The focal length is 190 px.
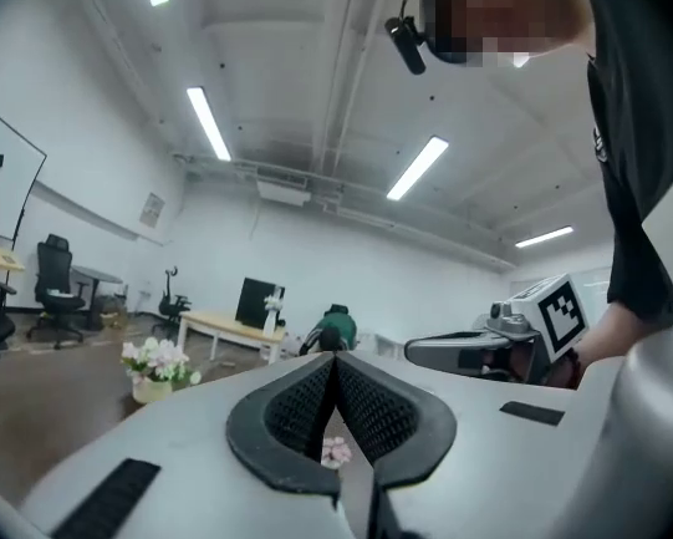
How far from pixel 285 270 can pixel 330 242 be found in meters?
1.071

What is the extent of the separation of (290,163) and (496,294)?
20.449 ft

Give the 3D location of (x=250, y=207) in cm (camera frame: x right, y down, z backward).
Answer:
(-181.3, -131.0, -363.9)

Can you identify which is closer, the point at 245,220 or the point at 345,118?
the point at 345,118

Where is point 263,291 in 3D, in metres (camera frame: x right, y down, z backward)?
(-0.776, 0.243, -1.913)

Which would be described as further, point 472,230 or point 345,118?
point 472,230

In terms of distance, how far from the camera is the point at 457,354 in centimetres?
16.4

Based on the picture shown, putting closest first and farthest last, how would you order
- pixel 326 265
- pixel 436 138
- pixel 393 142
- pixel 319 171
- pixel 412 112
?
pixel 436 138 < pixel 412 112 < pixel 393 142 < pixel 319 171 < pixel 326 265

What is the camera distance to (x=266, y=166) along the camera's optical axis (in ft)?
8.681

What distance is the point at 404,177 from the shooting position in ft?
7.389

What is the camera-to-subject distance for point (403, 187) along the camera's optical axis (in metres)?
2.453

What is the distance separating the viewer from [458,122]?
192.5 centimetres

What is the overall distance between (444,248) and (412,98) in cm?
335.2

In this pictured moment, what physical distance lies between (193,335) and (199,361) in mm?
1132

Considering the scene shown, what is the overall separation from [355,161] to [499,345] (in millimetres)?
3621

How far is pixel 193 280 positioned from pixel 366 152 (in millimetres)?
4069

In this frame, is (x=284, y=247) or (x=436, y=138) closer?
(x=436, y=138)

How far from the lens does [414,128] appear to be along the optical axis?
223.6 centimetres

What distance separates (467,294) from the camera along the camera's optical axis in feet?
13.847

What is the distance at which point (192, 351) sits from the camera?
91.29 inches

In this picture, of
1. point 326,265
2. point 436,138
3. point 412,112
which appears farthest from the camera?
point 326,265

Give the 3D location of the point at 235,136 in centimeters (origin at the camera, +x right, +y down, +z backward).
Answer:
(-179.7, -237.3, -266.6)

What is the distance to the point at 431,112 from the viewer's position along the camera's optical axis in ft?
6.294
